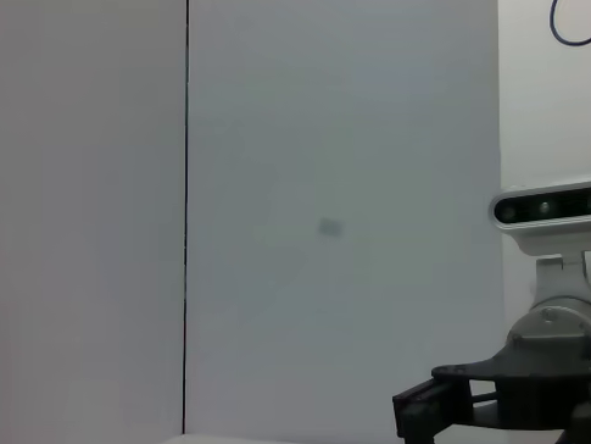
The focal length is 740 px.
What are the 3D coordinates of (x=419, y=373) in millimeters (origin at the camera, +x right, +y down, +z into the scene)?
(137, 167, 831)

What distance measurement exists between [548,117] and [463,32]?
910mm

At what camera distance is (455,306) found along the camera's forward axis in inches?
32.29

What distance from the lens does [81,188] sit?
0.73 m

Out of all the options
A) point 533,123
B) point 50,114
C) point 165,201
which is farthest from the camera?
point 533,123

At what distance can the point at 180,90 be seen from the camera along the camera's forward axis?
0.90 m

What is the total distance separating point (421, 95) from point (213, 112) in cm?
25.3

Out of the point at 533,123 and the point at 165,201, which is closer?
the point at 165,201

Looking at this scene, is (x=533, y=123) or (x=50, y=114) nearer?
(x=50, y=114)

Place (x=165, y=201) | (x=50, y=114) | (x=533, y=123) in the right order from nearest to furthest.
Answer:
(x=50, y=114) → (x=165, y=201) → (x=533, y=123)

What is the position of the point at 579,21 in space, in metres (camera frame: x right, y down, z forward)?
(0.607, -0.431, 1.622)

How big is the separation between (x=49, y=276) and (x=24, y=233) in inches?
2.07

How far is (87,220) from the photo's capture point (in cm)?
73.8

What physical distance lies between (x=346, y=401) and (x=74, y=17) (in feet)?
1.67

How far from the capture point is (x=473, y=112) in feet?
2.69

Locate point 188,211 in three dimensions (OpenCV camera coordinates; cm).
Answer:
(-13.4, -1.3, 92.0)

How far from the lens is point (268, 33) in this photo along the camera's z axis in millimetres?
888

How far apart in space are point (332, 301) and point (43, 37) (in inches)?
16.78

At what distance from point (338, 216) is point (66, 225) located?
0.31 metres

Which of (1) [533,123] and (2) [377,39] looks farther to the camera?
(1) [533,123]

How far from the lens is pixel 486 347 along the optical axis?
808mm

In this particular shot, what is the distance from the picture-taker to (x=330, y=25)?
866 mm

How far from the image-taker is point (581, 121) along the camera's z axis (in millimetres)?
1633
